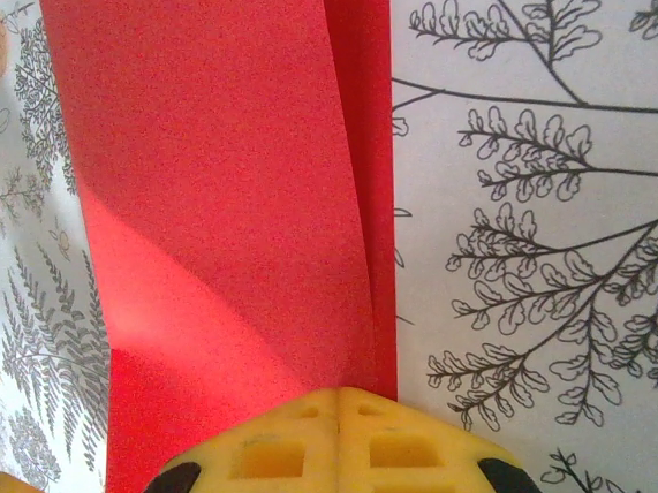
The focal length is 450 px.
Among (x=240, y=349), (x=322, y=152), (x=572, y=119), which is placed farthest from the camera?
(x=240, y=349)

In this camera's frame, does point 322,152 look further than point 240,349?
No

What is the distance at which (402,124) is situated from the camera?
76 mm

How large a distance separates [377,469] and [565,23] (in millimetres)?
66

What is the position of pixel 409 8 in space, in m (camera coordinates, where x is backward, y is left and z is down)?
(-0.072, -0.013, -0.039)

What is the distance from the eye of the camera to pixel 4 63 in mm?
180

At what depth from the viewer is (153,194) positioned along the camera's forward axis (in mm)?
120

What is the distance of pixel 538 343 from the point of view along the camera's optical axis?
0.07 m

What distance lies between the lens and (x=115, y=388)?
0.15m

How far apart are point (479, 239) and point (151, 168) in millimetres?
88

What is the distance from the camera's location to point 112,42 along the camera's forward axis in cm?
11.9

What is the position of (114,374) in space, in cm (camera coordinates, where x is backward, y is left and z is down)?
(-15.2, 7.2, 4.3)

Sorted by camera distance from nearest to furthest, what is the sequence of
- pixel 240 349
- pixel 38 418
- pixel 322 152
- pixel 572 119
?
pixel 572 119
pixel 322 152
pixel 240 349
pixel 38 418

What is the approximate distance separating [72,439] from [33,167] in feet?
0.39

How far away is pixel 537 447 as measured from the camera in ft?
0.23

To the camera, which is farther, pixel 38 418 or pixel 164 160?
pixel 38 418

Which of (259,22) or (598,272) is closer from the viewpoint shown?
(598,272)

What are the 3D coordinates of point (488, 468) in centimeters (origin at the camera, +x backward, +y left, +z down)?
(-6.1, -2.2, 3.0)

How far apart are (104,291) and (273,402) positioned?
7.6 centimetres

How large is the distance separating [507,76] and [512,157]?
0.038 feet

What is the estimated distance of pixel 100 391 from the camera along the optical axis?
17.3 cm

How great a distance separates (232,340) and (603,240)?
0.08 m

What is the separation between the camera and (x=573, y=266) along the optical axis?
6.3 cm
